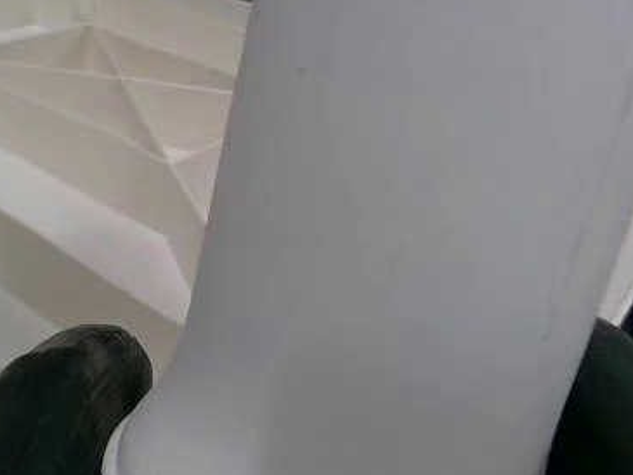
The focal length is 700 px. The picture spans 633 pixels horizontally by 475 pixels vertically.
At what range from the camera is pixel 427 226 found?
0.180 feet

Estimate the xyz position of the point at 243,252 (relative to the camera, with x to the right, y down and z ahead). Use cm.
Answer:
(-0.6, 0.1, 6.0)

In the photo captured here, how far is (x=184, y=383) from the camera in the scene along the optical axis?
0.207 ft

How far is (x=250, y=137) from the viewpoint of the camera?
2.42 inches

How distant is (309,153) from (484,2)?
0.017m

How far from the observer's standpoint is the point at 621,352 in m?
0.069

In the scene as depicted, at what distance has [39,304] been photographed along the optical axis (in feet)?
0.518

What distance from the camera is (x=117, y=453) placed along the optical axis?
0.064 m

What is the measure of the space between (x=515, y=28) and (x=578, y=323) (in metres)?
0.025

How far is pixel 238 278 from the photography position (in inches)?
2.38

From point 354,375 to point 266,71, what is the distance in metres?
0.027

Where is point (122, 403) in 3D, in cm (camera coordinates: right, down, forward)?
(-2.1, 1.8, 7.3)

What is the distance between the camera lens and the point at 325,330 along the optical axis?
0.056m

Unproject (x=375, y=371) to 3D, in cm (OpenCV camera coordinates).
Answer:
(0.5, 1.1, 5.6)

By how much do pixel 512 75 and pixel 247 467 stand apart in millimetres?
37

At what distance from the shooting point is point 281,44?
0.195 ft
